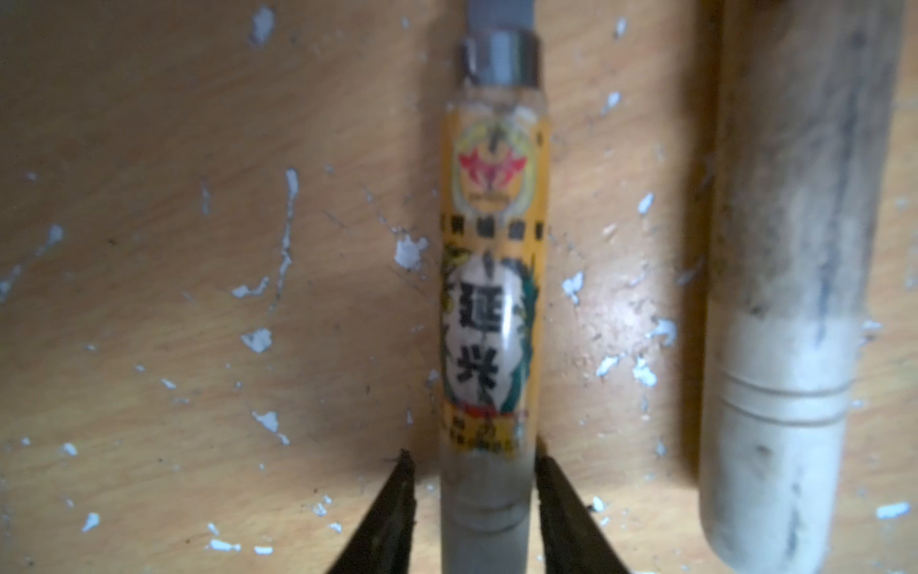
In the wrist camera image, pointing straight at the plain pale handle at (789, 348) requires the gripper to move up.
From the hand's current position, the plain pale handle at (789, 348) is to the right.
Reaching the labelled handle at (491, 279) means the fingers travel 0.00 m to the right, 0.06 m up and 0.01 m back.
